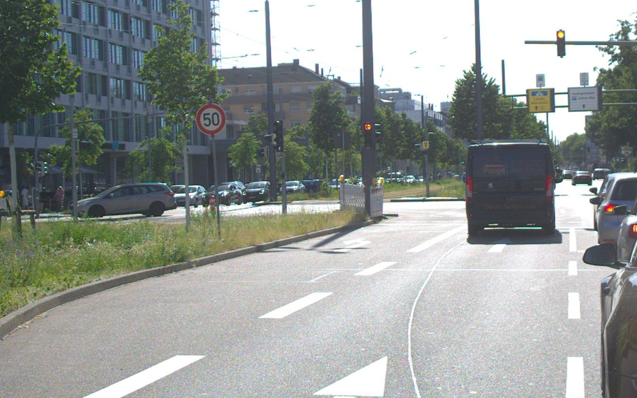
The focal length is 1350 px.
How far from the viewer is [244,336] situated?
12.7 meters

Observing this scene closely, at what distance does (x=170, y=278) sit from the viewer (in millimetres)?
19710

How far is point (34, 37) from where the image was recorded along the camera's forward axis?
900 inches

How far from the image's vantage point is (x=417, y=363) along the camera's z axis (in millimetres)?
10901

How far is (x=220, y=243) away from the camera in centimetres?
2449

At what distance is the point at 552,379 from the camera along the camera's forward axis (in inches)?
395

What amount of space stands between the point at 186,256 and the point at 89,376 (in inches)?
460

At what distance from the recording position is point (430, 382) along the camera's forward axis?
9.87 metres

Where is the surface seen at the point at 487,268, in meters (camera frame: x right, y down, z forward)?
(2.64, 1.08, 21.19)

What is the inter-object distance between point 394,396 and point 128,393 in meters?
1.87

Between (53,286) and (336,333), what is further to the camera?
(53,286)

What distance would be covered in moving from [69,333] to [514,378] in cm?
487

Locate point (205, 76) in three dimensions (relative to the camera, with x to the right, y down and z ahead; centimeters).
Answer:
(-275, -296, 3283)

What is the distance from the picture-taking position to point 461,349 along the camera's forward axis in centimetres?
1179

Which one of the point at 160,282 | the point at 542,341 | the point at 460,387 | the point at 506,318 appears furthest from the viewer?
the point at 160,282

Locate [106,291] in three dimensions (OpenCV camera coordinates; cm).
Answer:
(-268, 116, 1708)

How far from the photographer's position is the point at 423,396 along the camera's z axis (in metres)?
9.32

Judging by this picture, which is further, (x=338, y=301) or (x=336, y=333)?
(x=338, y=301)

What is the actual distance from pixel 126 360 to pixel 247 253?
13375 millimetres

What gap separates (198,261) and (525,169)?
11749 mm

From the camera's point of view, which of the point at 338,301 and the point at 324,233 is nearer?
the point at 338,301

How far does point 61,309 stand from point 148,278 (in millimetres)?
3987

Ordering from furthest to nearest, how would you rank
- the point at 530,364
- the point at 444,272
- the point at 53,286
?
the point at 444,272 → the point at 53,286 → the point at 530,364
